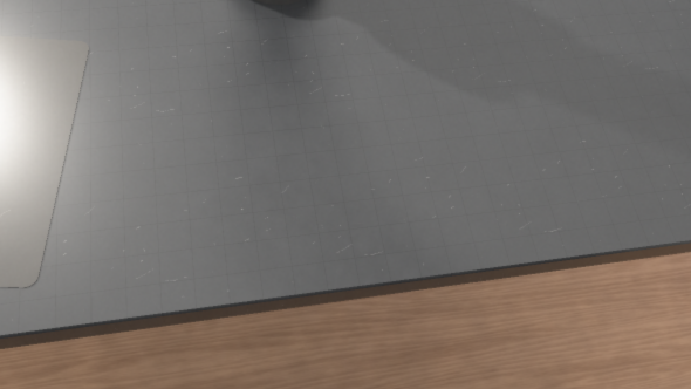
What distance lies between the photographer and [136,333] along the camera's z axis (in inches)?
51.56

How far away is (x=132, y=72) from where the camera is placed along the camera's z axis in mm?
655

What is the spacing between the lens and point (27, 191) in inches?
23.30

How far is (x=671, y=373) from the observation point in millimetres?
1362

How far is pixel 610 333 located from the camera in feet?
4.554

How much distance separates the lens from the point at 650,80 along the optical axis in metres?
0.706

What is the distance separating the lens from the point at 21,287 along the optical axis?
0.556 metres

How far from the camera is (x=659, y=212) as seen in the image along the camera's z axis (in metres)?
0.637
